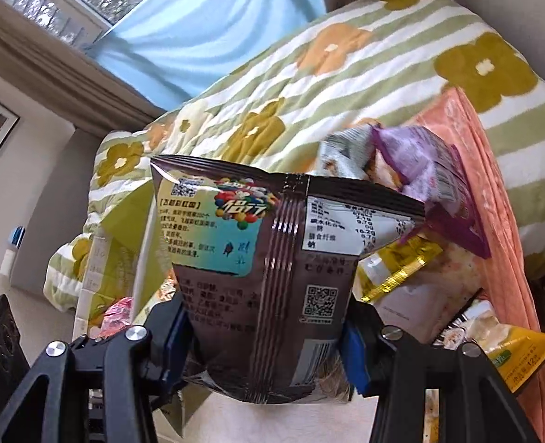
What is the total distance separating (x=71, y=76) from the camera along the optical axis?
1.115m

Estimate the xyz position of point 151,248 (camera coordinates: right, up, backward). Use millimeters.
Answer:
(-158, -36, -350)

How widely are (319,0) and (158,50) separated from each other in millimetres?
887

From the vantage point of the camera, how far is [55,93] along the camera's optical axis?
1.164 m

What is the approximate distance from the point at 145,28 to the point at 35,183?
3.343ft

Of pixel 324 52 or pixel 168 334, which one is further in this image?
pixel 324 52

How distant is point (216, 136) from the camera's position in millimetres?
1004

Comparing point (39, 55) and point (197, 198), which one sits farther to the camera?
point (39, 55)

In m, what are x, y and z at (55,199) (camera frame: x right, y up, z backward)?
(-1.140, 0.102, -1.174)

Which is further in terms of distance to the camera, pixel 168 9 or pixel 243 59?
pixel 243 59

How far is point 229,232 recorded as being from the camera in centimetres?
8.6

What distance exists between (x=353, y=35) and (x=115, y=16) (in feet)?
4.084

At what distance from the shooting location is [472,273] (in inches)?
8.80

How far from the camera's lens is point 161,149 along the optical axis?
1194 millimetres

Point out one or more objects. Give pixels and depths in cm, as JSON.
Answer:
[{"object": "orange cloth", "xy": [492, 215], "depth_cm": 20.4}, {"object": "brown candy bag", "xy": [270, 261], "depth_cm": 8.4}]

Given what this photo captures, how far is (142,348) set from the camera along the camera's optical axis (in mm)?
70

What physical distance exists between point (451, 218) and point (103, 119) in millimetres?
1751

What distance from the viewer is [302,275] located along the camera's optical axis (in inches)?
3.30
